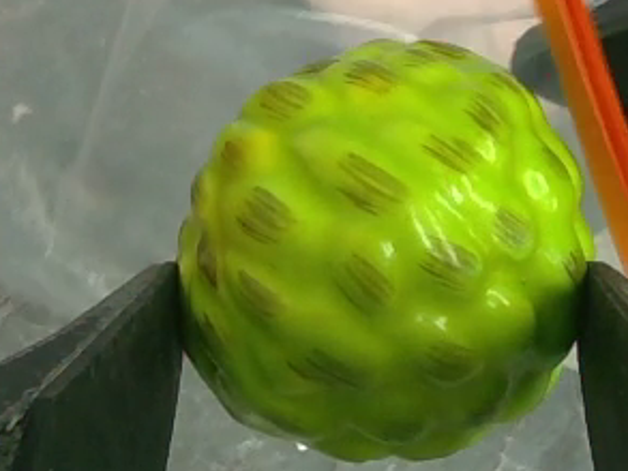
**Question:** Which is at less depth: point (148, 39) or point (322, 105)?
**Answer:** point (322, 105)

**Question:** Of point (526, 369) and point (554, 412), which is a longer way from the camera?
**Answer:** point (554, 412)

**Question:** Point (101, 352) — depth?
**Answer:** 4.2 inches

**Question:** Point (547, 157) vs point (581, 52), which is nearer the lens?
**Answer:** point (547, 157)

